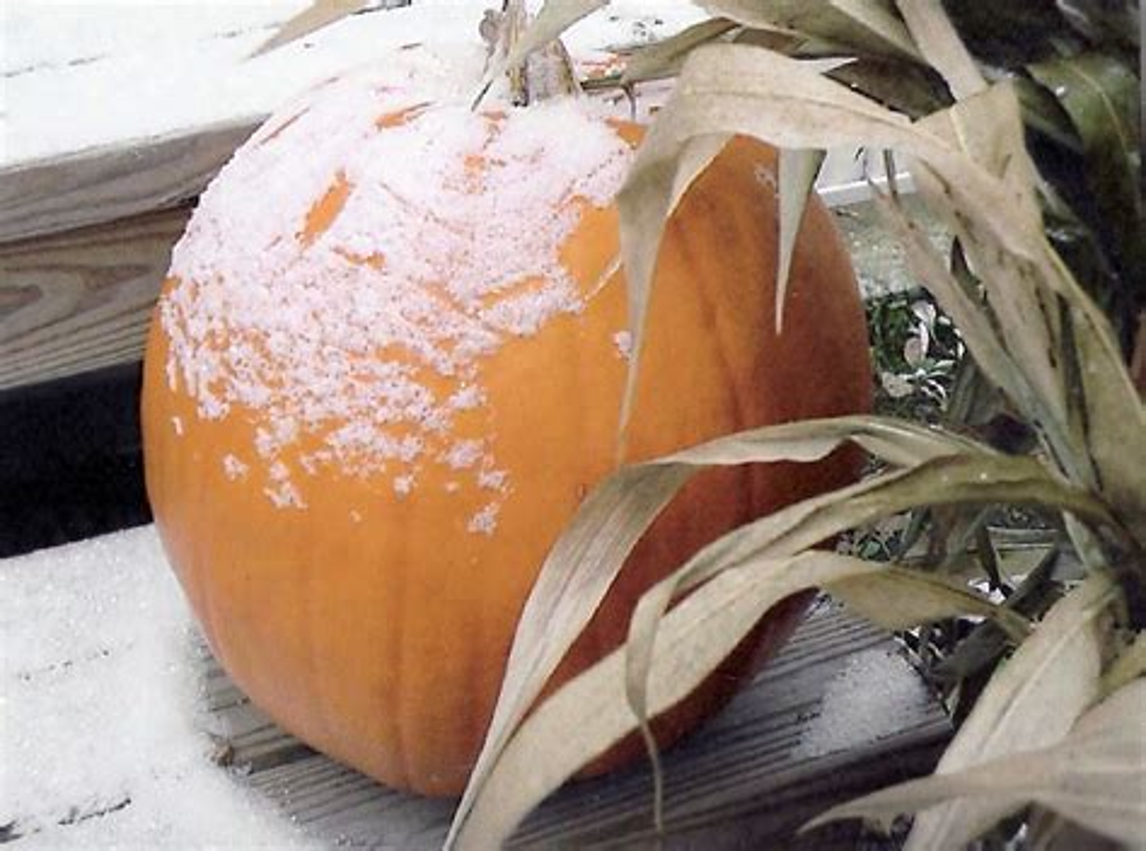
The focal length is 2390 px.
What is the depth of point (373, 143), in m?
1.082
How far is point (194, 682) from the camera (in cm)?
127.0
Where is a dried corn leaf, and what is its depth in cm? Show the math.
Position in the image: (844, 516)
Endpoints: (637, 608), (1033, 462)
Span in the image = √((1033 − 637)² + (608 − 462)²) = 422 px
Physical span ≈ 16.6 cm
Depth = focal length × physical span / span in the image = 2390 × 16.6 / 422 = 94.0 cm
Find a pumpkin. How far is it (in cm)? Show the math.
Position in the image: (455, 402)
Endpoints: (187, 583), (774, 184)
Span in the image = √((774 − 187)² + (583 − 184)²) = 710 px
Physical span ≈ 31.4 cm
Depth = focal length × physical span / span in the image = 2390 × 31.4 / 710 = 105.7 cm
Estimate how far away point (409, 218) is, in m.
1.051
